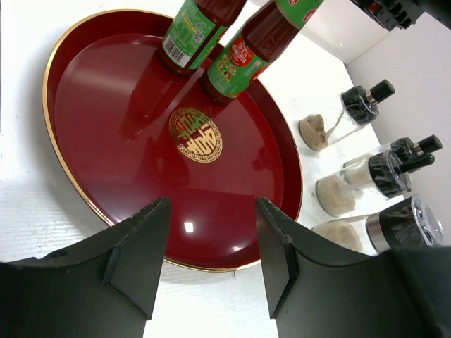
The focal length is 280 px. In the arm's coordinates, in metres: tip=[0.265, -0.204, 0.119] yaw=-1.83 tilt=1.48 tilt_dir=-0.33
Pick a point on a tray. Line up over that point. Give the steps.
Tray: at (138, 134)
Spot straight below the gripper: (135, 250)
Error right in the picture ≈ -0.018 m
Error up in the picture ≈ 0.107 m
Picture right, in the arm's axes = (cos(yaw), sin(yaw)) = (cos(-1.83), sin(-1.83)) = (-0.256, -0.967)
Picture up, in the arm's axes = (-sin(yaw), cos(yaw)) = (0.967, -0.256)
Move = error right × picture right + error up × picture up = -0.018 × (-0.256, -0.967) + 0.107 × (0.967, -0.256) = (0.108, -0.010) m
New position = tip + move = (0.265, -0.204) + (0.108, -0.010) = (0.373, -0.214) m
Length of the move = √(0.108² + (-0.010)²) = 0.108 m
Lined up already (within 0.02 m)? 0.108 ≥ 0.02, so no
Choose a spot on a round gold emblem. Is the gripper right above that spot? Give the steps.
Round gold emblem: at (196, 136)
Spot straight below the gripper: (135, 250)
Error right in the picture ≈ 0.045 m
Error up in the picture ≈ 0.134 m
Picture right, in the arm's axes = (cos(yaw), sin(yaw)) = (cos(-1.83), sin(-1.83)) = (-0.256, -0.967)
Picture up, in the arm's axes = (-sin(yaw), cos(yaw)) = (0.967, -0.256)
Move = error right × picture right + error up × picture up = 0.045 × (-0.256, -0.967) + 0.134 × (0.967, -0.256) = (0.118, -0.078) m
New position = tip + move = (0.265, -0.204) + (0.118, -0.078) = (0.383, -0.282) m
Length of the move = √(0.118² + (-0.078)²) = 0.141 m
Lined up (within 0.02 m)? 0.141 ≥ 0.02, so no
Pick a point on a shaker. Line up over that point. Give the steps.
Shaker: at (321, 129)
Spot straight below the gripper: (135, 250)
Error right in the picture ≈ 0.252 m
Error up in the picture ≈ 0.227 m
Picture right, in the arm's axes = (cos(yaw), sin(yaw)) = (cos(-1.83), sin(-1.83)) = (-0.256, -0.967)
Picture up, in the arm's axes = (-sin(yaw), cos(yaw)) = (0.967, -0.256)
Move = error right × picture right + error up × picture up = 0.252 × (-0.256, -0.967) + 0.227 × (0.967, -0.256) = (0.155, -0.302) m
New position = tip + move = (0.265, -0.204) + (0.155, -0.302) = (0.420, -0.506) m
Length of the move = √(0.155² + (-0.302)²) = 0.339 m
Lined up already (within 0.02 m)? 0.339 ≥ 0.02, so no
